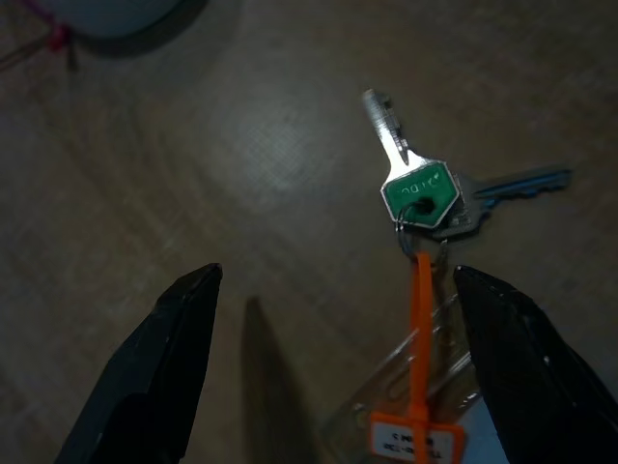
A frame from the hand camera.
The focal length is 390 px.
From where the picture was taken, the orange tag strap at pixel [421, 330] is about 10.4 cm away.
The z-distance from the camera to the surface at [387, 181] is 11.8 cm.
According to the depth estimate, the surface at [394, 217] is 11.8 cm from the camera.
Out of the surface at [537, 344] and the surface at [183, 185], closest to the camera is the surface at [537, 344].
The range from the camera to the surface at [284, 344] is 12.4 cm.
